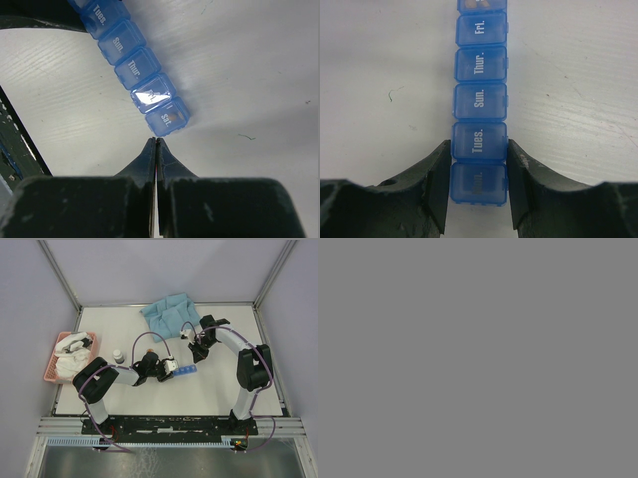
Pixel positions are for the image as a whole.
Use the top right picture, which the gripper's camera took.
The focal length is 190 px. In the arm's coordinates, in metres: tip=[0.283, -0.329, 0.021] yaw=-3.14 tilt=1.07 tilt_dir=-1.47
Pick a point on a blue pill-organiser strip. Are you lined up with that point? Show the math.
Blue pill-organiser strip: pixel (479, 101)
Spot straight below the gripper: (479, 143)
Error right in the picture ≈ 0.003 m
Error up in the picture ≈ 0.030 m
Picture right, in the arm's axes = (cos(yaw), sin(yaw)) = (cos(-3.14), sin(-3.14)) = (-1.000, -0.002)
Picture up, in the arm's axes = (-sin(yaw), cos(yaw)) = (0.002, -1.000)
Move = error right * picture right + error up * picture up = 0.003 * (-1.000, -0.002) + 0.030 * (0.002, -1.000) = (-0.003, -0.030) m
Target = tip + move = (0.283, -0.329) + (-0.003, -0.030) = (0.280, -0.359) m
Distance to move = sqrt((-0.003)^2 + (-0.030)^2) = 0.030 m
Lined up (within 0.02 m)? 0.030 >= 0.02, so no
